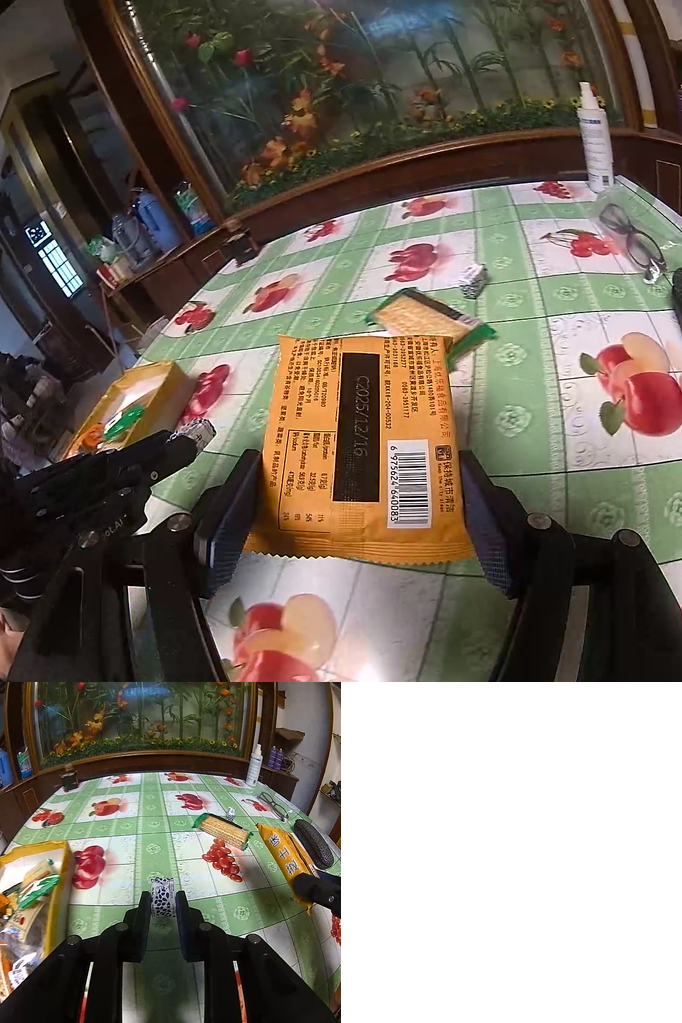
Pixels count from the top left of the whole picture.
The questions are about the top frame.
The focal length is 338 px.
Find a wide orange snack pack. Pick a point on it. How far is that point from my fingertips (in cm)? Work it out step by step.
Where the fingertips would meet: pixel (359, 460), depth ≈ 12.9 cm
Wide orange snack pack: pixel (360, 439), depth ≈ 11.3 cm
Ahead = object depth - fingertip depth = 11.3 - 12.9 = -1.6 cm
Right of the fingertips ≈ 0.0 cm
Down from the fingertips ≈ -1.2 cm
Straight-line distance = √(ahead² + right² + down²) = √((-1.6)² + 0.0² + (-1.2)²) = 2.0 cm
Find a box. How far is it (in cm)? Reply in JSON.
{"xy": [159, 387], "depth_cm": 30.9}
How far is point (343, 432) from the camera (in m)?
0.115
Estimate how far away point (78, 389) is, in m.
2.990
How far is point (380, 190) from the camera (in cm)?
112.9
